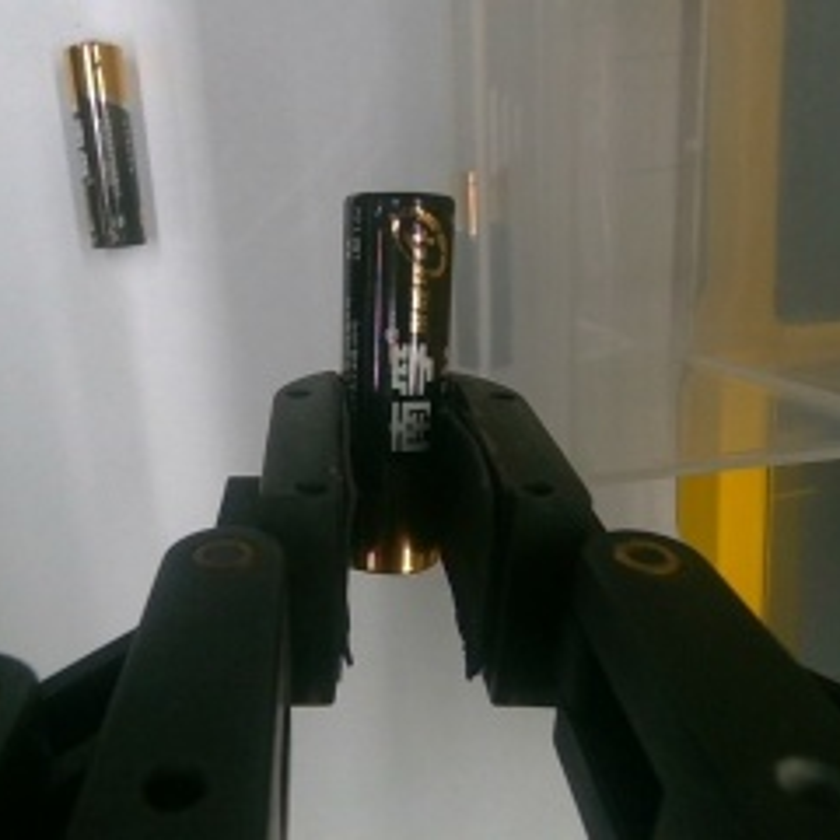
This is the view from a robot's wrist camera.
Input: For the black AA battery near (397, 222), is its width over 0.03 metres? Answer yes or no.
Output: no
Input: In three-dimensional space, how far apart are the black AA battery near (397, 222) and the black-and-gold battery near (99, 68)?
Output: ~0.130 metres
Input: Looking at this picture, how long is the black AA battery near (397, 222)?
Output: ~0.047 metres
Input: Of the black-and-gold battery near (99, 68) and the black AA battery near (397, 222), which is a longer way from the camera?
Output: the black-and-gold battery
